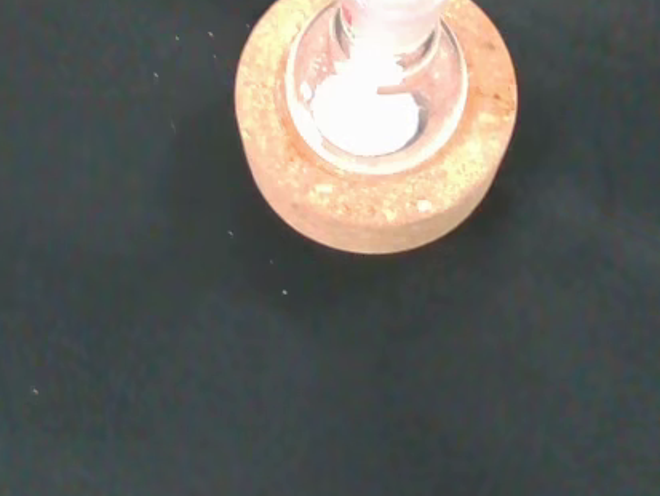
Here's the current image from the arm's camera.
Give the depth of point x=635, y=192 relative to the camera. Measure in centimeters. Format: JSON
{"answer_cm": 29.6}
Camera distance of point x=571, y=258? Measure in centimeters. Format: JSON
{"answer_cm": 29.0}
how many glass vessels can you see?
there's just one glass vessel.
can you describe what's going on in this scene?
a clear glass flask is sitting in a cork ring near the top of the view, with its neck cut off by the edge of the picture. the glass is lit up very brightly in the middle. the rest is a dark, mostly empty surface with a few tiny pale specks on it.
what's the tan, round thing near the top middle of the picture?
it looks like a cork ring used as a stand.
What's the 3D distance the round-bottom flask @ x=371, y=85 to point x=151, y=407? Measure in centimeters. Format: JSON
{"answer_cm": 10.9}
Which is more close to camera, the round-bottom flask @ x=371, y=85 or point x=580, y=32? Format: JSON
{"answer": "round-bottom flask @ x=371, y=85"}
